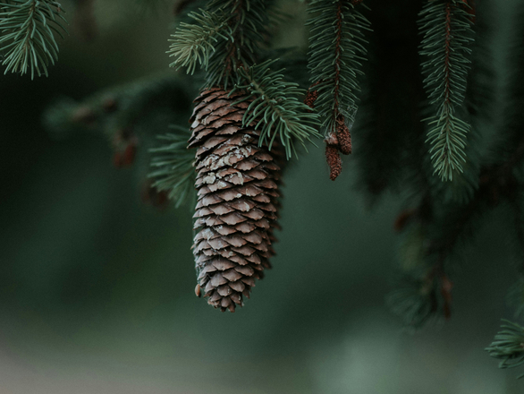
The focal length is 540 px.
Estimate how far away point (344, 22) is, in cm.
29.2
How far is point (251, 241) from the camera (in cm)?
29.9
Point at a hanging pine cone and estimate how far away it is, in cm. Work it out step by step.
Position in the image: (232, 201)
Endpoints: (225, 91), (233, 310)
Span in the image = √((233 − 225)² + (310 − 91)²) = 219 px
Physical span ≈ 12.0 cm
Distance from the camera = focal length × physical span ÷ span in the image = 540 × 12.0 ÷ 219 = 29.6 cm
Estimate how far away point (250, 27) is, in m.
0.306
